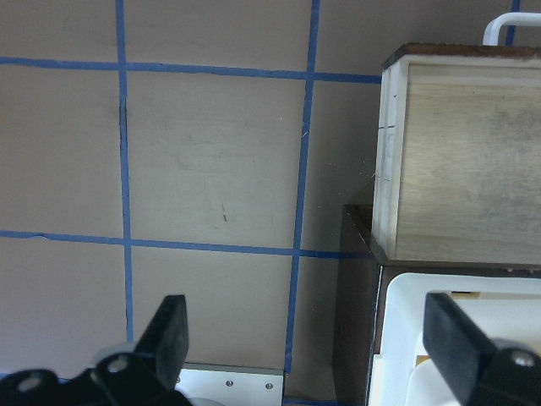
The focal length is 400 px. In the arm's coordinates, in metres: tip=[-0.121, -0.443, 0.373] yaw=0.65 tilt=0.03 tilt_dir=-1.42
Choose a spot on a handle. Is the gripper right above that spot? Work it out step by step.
Handle: pixel (510, 19)
Where the gripper would land: (295, 166)
Offset right in the image ≈ 0.186 m
Offset up in the image ≈ 0.147 m
Image right, in the arm's axes = (cos(yaw), sin(yaw)) = (cos(0.65), sin(0.65)) = (0.796, 0.605)
Image up, in the arm's axes = (-sin(yaw), cos(yaw)) = (-0.605, 0.796)
Move = offset right × image right + offset up × image up = 0.186 × (0.796, 0.605) + 0.147 × (-0.605, 0.796) = (0.059, 0.230) m
Target = tip + move = (-0.121, -0.443) + (0.059, 0.230) = (-0.062, -0.213) m
Distance to move = √(0.059² + 0.230²) = 0.237 m
Lined up (within 0.02 m)? 0.237 ≥ 0.02, so no
